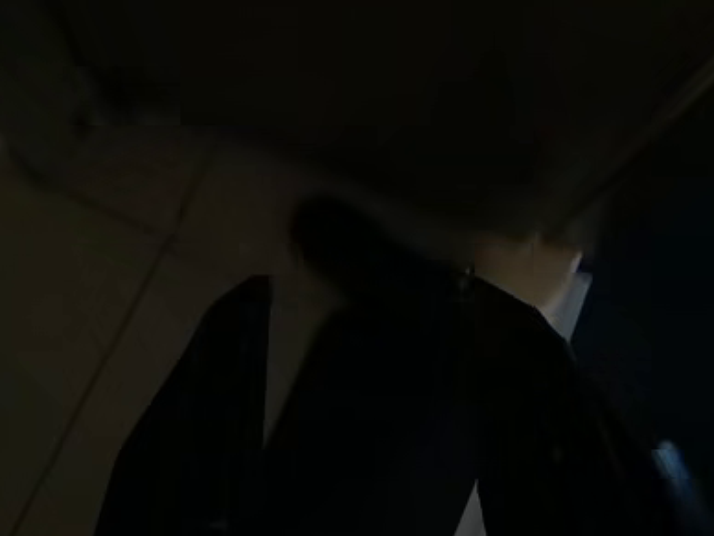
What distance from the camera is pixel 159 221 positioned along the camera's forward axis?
76.9 centimetres

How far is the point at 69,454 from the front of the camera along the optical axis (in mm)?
720

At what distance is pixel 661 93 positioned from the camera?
44.2 cm

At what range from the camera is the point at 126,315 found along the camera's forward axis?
748 mm

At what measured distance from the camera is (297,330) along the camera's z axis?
0.74m

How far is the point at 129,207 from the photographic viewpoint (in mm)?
775

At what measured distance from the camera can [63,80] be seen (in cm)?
74.7

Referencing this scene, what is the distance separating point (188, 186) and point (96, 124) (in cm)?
13.2

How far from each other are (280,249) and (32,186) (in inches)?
11.10

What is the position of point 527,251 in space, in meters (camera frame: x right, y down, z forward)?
(0.164, -0.017, 0.747)

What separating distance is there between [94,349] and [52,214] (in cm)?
15.4

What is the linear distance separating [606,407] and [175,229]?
28.21 inches

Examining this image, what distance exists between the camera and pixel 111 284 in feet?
2.48

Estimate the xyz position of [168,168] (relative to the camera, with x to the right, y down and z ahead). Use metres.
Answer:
(-0.200, -0.106, 0.783)

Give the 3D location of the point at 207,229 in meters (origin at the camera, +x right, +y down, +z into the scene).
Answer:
(-0.154, -0.040, 0.765)

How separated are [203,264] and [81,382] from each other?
0.17 meters

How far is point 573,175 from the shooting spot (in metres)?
0.57

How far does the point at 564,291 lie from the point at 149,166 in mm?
438
